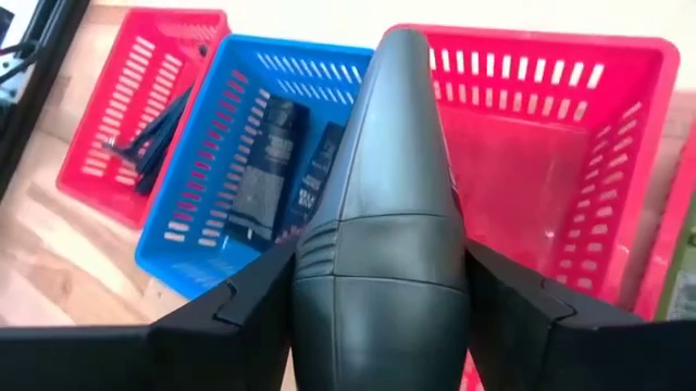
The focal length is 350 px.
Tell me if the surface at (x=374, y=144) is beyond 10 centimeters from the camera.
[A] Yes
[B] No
B
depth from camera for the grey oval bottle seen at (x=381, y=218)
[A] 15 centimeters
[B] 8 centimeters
B
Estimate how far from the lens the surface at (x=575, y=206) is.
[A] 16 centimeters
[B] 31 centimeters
A
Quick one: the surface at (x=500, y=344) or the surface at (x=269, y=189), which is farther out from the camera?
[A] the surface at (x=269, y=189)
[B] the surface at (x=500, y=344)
A
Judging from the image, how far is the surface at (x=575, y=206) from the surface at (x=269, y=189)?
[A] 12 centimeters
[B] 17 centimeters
B
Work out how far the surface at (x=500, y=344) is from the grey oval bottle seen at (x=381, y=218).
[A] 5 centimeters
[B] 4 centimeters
B
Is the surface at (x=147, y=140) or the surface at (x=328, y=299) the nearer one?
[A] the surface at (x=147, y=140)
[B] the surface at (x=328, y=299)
B
